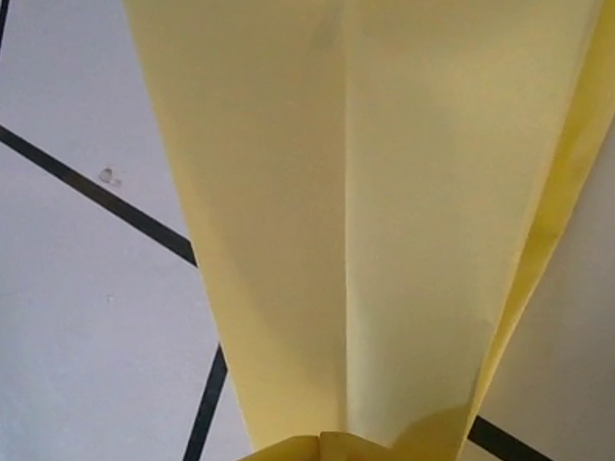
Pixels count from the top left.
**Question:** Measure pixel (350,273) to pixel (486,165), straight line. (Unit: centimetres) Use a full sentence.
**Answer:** The 3D distance between pixel (350,273) and pixel (486,165) comes to 2.8cm.

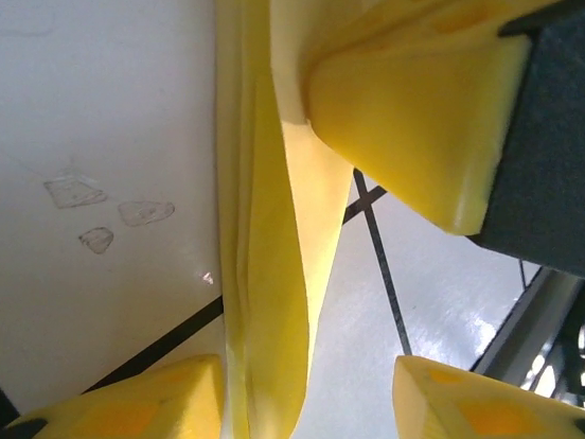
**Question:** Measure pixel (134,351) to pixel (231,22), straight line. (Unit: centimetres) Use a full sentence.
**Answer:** The 3D distance between pixel (134,351) and pixel (231,22) comes to 7.4cm.

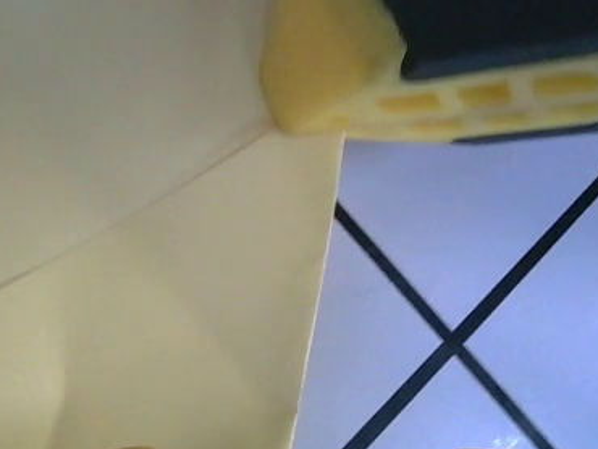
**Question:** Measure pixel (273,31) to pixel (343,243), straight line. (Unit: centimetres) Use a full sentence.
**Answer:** The 3D distance between pixel (273,31) and pixel (343,243) comes to 5.7cm.

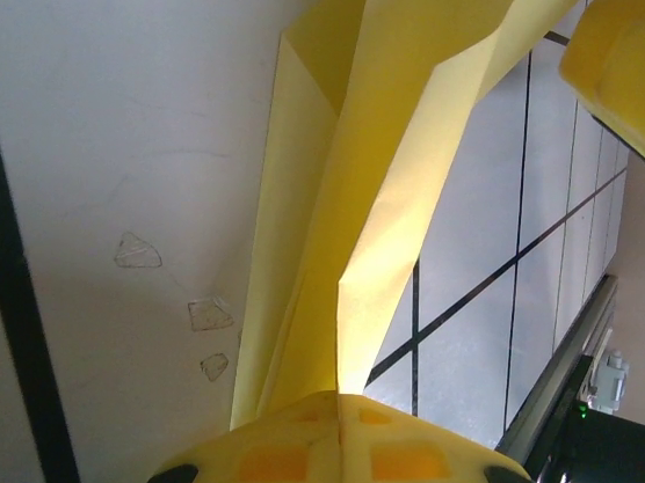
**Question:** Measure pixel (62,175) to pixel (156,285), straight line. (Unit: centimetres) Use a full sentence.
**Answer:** The 3D distance between pixel (62,175) and pixel (156,285) comes to 2.1cm.

